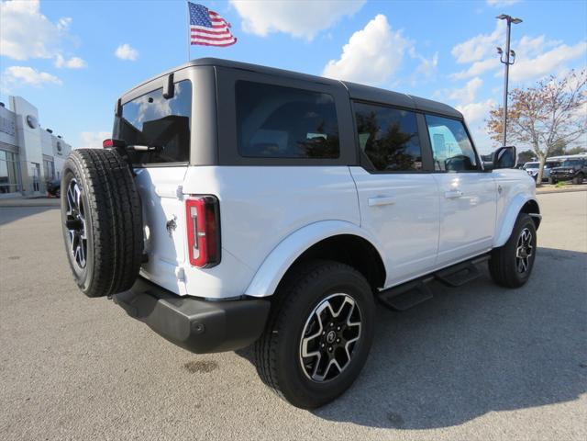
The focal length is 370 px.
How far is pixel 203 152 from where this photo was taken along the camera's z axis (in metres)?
1.90

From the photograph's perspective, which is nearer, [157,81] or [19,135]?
[157,81]

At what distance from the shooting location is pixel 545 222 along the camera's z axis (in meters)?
9.36

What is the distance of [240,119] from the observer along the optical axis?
2.02 m

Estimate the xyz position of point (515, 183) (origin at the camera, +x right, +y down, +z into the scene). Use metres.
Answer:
(2.53, -0.42, 4.21)

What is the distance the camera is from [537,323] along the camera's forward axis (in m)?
3.40

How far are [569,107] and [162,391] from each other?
3292 cm

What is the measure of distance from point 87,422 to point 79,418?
0.24 ft

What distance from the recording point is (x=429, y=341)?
310 cm

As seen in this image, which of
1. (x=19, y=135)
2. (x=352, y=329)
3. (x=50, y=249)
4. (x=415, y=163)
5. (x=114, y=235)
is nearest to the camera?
(x=114, y=235)

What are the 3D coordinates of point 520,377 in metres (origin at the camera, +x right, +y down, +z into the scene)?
(1.57, 1.08, 2.55)

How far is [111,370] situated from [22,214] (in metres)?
13.7

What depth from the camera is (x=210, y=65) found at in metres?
1.98

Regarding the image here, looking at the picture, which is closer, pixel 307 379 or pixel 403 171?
pixel 307 379

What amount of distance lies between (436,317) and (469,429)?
1594 mm

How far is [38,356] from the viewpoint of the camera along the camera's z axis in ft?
9.52

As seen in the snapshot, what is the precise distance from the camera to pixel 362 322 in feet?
8.18

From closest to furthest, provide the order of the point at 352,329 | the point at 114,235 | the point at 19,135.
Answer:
the point at 114,235
the point at 352,329
the point at 19,135

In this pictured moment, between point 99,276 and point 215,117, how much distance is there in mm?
1107

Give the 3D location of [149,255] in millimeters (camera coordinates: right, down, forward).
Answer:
(-886, 218, 2279)

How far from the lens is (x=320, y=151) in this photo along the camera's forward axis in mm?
2381

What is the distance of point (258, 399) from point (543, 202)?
16.8m

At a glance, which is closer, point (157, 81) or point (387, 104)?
point (157, 81)
